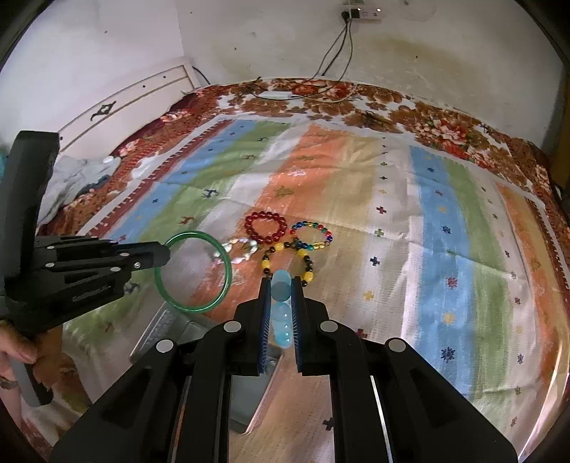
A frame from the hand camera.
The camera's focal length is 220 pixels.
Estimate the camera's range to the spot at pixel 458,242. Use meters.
0.308m

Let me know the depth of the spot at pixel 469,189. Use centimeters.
41.2cm

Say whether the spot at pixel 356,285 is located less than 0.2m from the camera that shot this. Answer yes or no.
no

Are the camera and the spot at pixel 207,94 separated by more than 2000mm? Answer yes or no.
no

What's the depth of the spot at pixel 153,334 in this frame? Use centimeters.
18.7cm

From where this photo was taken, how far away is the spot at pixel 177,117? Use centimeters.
78.0cm

